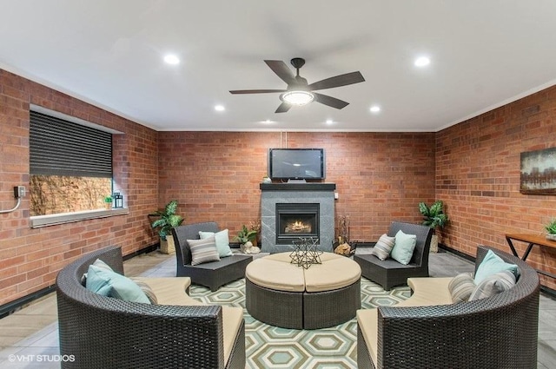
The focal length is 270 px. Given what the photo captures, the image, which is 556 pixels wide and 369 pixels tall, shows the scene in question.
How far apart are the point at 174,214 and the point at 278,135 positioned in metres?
2.63

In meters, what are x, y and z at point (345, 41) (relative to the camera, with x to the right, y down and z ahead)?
(0.55, -1.16, 2.18)

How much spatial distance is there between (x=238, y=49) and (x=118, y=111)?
2974 mm

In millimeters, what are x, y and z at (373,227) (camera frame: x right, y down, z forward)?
(1983, 905, 5594)

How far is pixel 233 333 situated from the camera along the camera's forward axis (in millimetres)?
1626

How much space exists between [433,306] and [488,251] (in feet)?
4.31

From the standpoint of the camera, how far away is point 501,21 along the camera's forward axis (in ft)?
6.23

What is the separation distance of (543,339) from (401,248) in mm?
1366

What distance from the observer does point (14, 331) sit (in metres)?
2.35

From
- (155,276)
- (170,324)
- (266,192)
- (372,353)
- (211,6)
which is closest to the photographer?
(170,324)

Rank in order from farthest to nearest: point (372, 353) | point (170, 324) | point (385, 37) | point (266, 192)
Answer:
point (266, 192), point (385, 37), point (372, 353), point (170, 324)

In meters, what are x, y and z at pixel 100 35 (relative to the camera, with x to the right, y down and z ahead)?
(-1.39, -1.17, 2.10)

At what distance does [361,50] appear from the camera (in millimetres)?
2332

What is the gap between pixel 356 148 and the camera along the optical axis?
5605mm

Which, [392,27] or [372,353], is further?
[392,27]

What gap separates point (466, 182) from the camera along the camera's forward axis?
4656mm

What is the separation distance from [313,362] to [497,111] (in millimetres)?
4261

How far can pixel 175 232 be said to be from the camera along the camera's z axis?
3.29 meters

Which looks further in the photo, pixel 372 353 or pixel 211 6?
pixel 211 6

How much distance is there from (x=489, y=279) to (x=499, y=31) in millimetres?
1826

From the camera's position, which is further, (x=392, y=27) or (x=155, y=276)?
(x=155, y=276)

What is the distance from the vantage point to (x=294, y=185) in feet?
17.4

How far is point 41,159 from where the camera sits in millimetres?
3336
